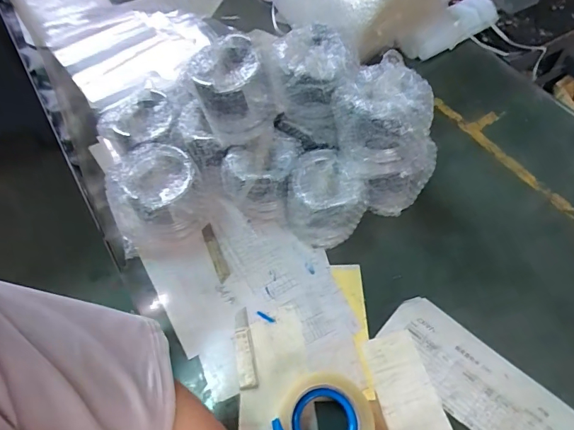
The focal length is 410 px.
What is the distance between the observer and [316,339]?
0.559 m

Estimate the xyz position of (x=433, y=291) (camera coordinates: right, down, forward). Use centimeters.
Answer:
(21.1, 11.1, 59.2)

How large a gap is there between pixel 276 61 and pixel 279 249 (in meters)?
0.274

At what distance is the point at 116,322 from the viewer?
0.314 m

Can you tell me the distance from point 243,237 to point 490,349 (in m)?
0.387

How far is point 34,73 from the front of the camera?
87.0cm

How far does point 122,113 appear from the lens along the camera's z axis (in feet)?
2.209

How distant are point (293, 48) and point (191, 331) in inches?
16.28

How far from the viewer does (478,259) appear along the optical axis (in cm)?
61.3

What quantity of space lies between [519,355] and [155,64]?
830 mm

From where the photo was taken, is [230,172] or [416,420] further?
[230,172]

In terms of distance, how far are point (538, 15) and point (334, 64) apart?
0.685 m

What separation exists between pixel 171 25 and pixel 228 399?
0.819m

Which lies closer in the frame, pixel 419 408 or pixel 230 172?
pixel 419 408

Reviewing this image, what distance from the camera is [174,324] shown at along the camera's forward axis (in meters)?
0.569

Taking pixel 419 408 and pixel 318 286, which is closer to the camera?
pixel 419 408

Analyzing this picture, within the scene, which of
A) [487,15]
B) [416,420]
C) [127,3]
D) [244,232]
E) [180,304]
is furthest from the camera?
[127,3]

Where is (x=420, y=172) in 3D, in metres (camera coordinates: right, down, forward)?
(0.189, -0.061, 0.583)

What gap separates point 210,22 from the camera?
0.928 metres

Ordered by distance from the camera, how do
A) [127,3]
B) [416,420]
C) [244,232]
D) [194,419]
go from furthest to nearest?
[127,3] → [244,232] → [416,420] → [194,419]

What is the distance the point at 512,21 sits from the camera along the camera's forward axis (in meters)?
0.911

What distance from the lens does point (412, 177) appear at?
0.582m

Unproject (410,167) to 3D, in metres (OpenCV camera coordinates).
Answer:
(0.170, -0.065, 0.569)
